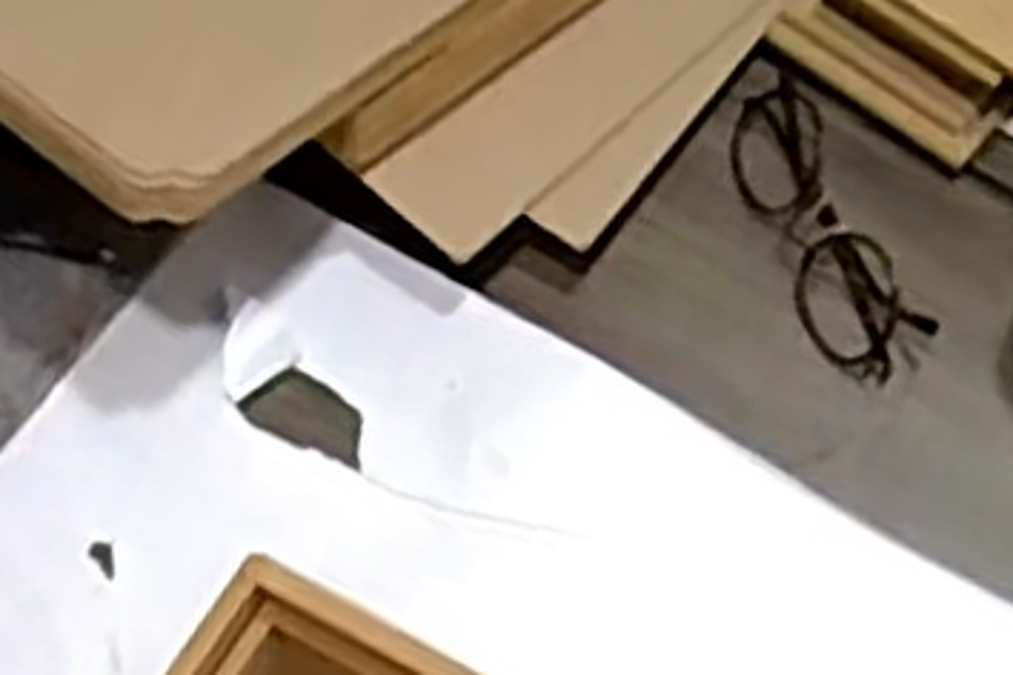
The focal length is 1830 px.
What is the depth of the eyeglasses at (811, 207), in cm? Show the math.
Edges: (743, 98), (895, 372)
Actual size ≈ 13.1 cm
Size in the image = √((895 - 743)² + (372 - 98)²) = 313 px
Depth = focal length × actual size / size in the image = 1830 × 13.1 / 313 = 76.6 cm
